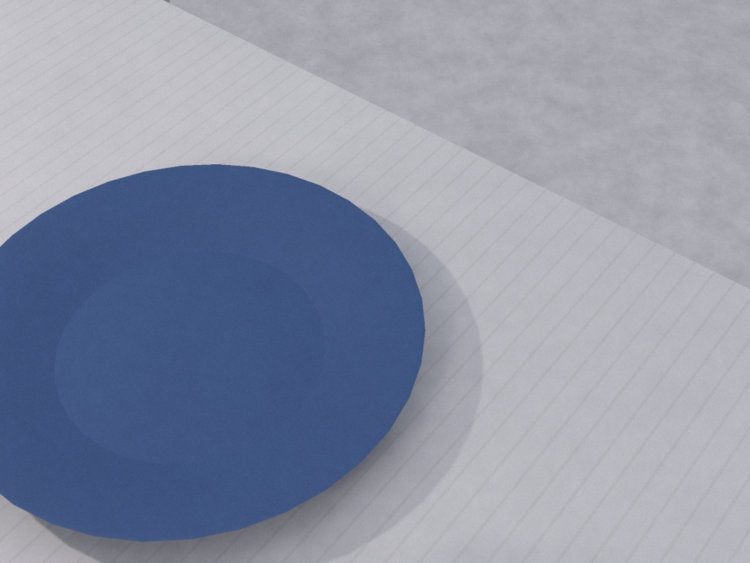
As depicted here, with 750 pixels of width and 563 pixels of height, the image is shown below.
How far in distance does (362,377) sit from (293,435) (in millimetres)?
48

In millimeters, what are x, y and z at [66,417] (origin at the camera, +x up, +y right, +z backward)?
(-70, -160, -562)

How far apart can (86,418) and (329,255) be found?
0.163m

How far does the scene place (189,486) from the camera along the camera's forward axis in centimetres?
52.9

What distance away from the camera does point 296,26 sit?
7.833ft

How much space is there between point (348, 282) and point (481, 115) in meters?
1.615

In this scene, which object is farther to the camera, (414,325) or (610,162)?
(610,162)

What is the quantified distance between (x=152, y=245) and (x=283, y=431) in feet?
0.508

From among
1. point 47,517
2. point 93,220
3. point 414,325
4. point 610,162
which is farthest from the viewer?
point 610,162

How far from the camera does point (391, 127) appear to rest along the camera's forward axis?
72.0cm

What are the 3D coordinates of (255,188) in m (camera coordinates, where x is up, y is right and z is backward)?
(0.056, -0.072, -0.654)

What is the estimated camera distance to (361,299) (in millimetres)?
604

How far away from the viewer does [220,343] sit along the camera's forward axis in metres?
0.595

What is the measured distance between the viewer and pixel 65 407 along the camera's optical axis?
0.567 metres

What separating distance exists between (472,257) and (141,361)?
0.199m

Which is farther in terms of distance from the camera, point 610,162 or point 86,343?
point 610,162

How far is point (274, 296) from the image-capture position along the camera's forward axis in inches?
24.29

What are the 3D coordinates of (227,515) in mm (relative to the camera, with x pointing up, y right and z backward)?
(-108, -68, -504)

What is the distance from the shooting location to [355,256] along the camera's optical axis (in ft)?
2.035

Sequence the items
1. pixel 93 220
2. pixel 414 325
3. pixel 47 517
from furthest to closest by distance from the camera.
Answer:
pixel 93 220 > pixel 414 325 > pixel 47 517

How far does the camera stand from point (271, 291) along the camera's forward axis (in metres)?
0.619

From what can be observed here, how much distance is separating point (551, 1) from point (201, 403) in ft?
6.744

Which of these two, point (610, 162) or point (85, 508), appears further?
point (610, 162)
